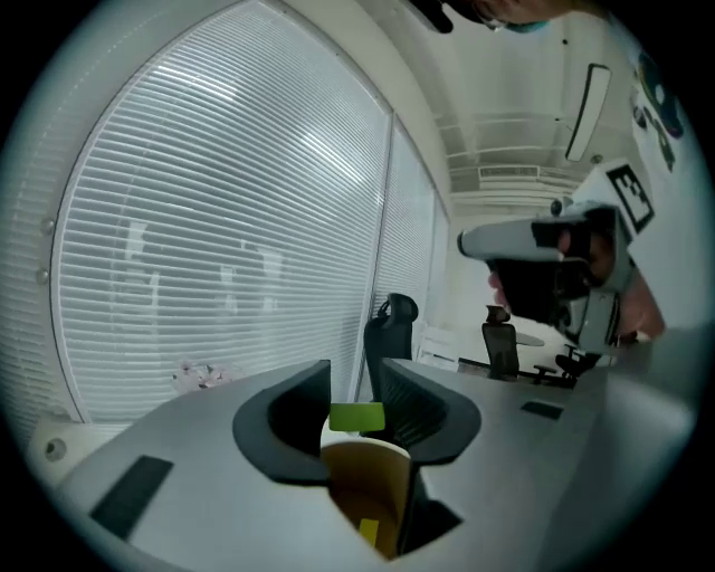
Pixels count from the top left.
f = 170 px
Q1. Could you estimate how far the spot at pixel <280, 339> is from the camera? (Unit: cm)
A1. Roughly 50.4 cm from the viewpoint.

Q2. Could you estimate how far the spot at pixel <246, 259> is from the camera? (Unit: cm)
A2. Roughly 39.7 cm from the viewpoint.

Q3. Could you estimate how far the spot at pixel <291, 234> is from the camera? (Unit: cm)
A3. Roughly 49.3 cm from the viewpoint.

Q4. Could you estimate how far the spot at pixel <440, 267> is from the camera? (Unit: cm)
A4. Roughly 242.6 cm from the viewpoint.

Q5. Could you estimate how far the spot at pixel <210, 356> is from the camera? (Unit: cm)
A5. Roughly 33.2 cm from the viewpoint.

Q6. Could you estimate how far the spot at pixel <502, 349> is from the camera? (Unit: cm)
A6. Roughly 126.8 cm from the viewpoint.

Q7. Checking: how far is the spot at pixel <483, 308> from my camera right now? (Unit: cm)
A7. Looks like 246.0 cm.

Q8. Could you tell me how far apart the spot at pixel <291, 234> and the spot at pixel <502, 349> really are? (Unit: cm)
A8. Roughly 195.1 cm.

